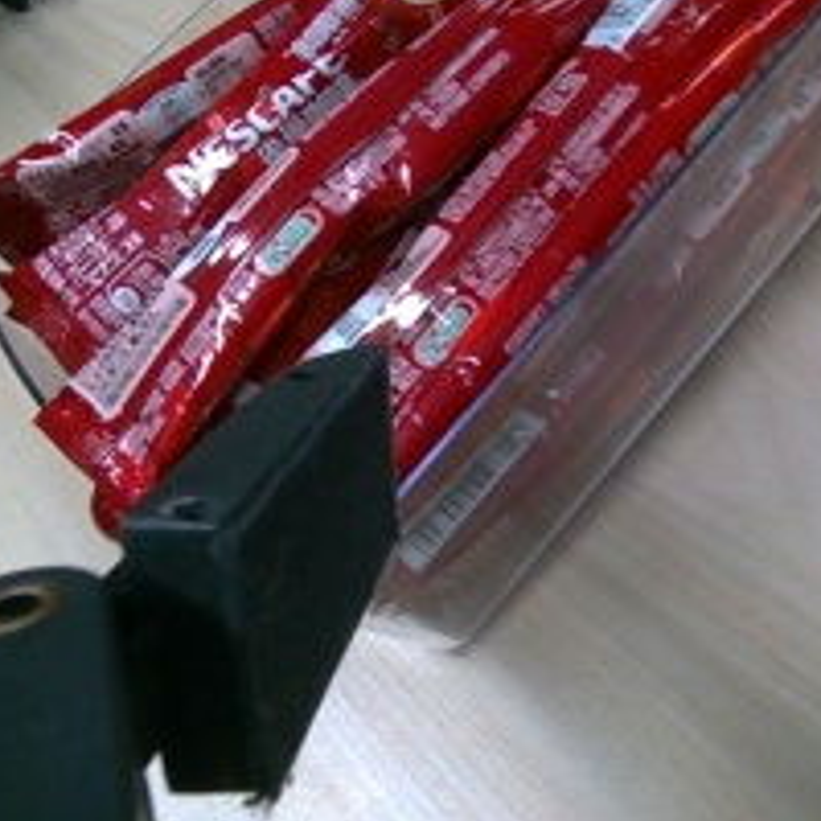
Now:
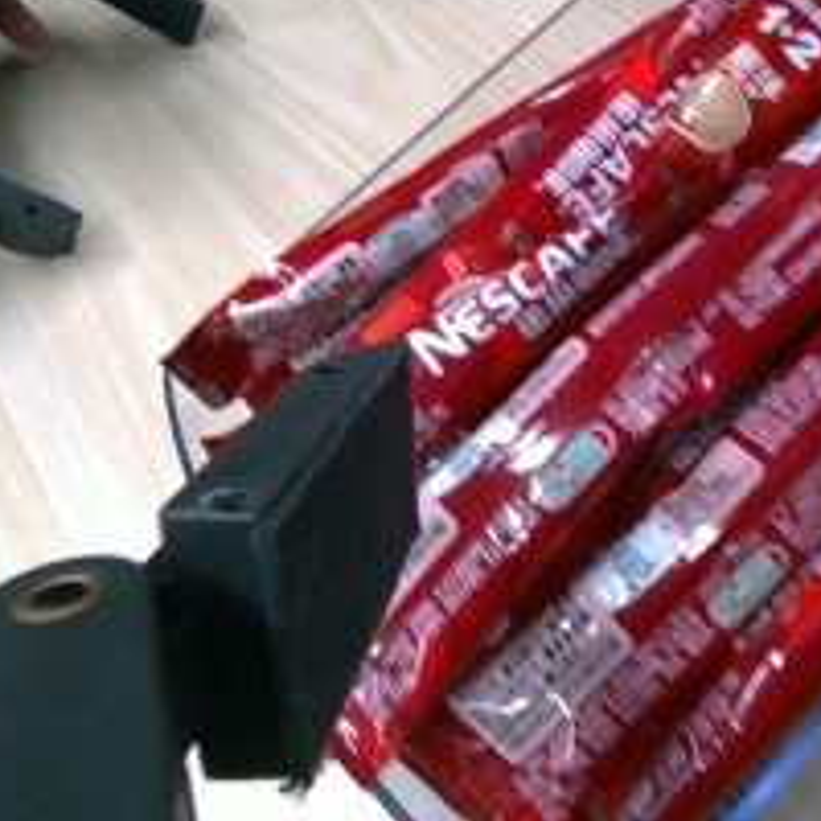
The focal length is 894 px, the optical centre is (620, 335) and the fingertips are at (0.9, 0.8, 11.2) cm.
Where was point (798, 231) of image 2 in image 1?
[475, 50]
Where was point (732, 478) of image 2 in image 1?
[428, 249]
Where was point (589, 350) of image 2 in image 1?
[299, 153]
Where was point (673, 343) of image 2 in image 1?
[373, 144]
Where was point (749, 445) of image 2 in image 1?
[442, 222]
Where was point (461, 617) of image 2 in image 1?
[200, 369]
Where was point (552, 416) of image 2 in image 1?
[270, 206]
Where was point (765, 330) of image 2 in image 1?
[450, 130]
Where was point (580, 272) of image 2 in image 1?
[309, 107]
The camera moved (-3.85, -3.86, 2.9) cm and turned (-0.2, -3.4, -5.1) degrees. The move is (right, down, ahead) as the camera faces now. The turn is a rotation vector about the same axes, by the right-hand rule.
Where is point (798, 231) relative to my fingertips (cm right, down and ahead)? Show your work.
Match in image 1: (475, 50)
Lens distortion: small
With the camera's turn undone = (475, 50) rotated by (0.2, 3.4, 5.1) degrees = (555, 39)
Shift in x = 555 − 798 = -243 px
Pixels from centre = 555 − 620 = -65 px
Depth = (focal length × move right − pixels from centre × move ahead) ÷ shift = (894 × (-3.85) − (-65) × 2.9) ÷ (-243) = (-3441.9 − (-188.5)) ÷ (-243) = -3253.4 ÷ (-243) = 13.4 cm
Right of the camera = (x − centre x) × depth ÷ focal length = (798 − 620) × 13.4 ÷ 894 = 2.7 cm
Down from the camera = (y − centre y) × depth ÷ focal length = (231 − 335) × 13.4 ÷ 894 = -1.6 cm
From the fingertips = (right, down, depth) − fingertips = (2.7, -1.6, 13.4) − (0.9, 0.8, 11.2) = (1.8, -2.4, 2.2) cm
If I closed now, would that point be between the fingertips? no
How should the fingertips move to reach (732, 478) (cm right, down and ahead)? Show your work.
Match in image 1: (428, 249)
Lens distortion: small
With the camera's turn undone = (428, 249) rotated by (0.2, 3.4, 5.1) degrees = (491, 233)
Shift in y = 233 − 478 = -245 px
Pixels from centre = 233 − 335 = -102 px
Depth = (focal length × move down − pixels from centre × move ahead) ÷ shift = (894 × (-3.86) − (-102) × 2.9) ÷ (-245) = (-3450.84 − (-295.8)) ÷ (-245) = -3155.04 ÷ (-245) = 12.9 cm
Right of the camera = (x − centre x) × depth ÷ focal length = (732 − 620) × 12.9 ÷ 894 = 1.6 cm
Down from the camera = (y − centre y) × depth ÷ focal length = (478 − 335) × 12.9 ÷ 894 = 2.1 cm
From the fingertips = (right, down, depth) − fingertips = (1.6, 2.1, 12.9) − (0.9, 0.8, 11.2) = (0.7, 1.3, 1.7) cm
If I closed now, would that point be between the fingertips? maybe
